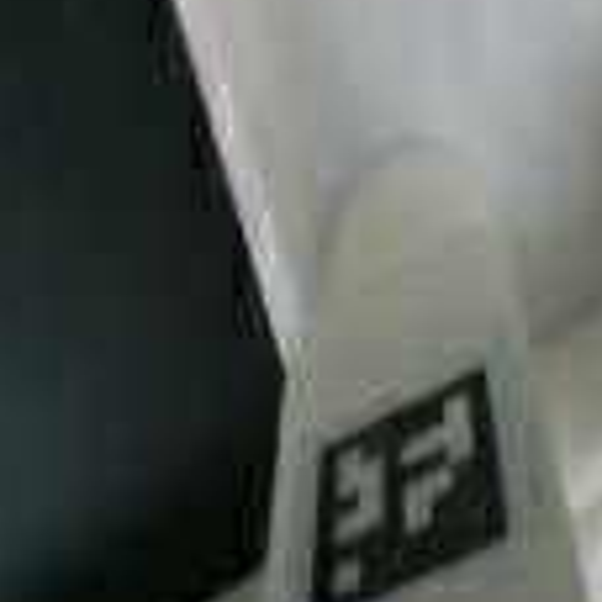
Q: Give me the range from the camera to the point at x=176, y=588. No need to be exact.
A: The camera is 16 cm from the point at x=176, y=588.
Q: distance camera the point at x=483, y=81
No need to be exact.
A: About 14 cm.
Q: What's the camera's distance to the point at x=55, y=134? No need to be exact.
A: The point at x=55, y=134 sits about 15 cm away.
Q: depth from camera for the point at x=562, y=50
No need to be exact.
A: Approximately 14 cm.
Q: At what distance from the camera does the point at x=213, y=161 appear? No need to be exact.
A: Maybe 14 cm.
Q: Is the gap between the camera and the point at x=13, y=493 smaller than 10 cm?
A: No
Q: If I'm looking through this camera, how far away is the point at x=213, y=240? No need to be exact.
A: The point at x=213, y=240 sits about 15 cm away.
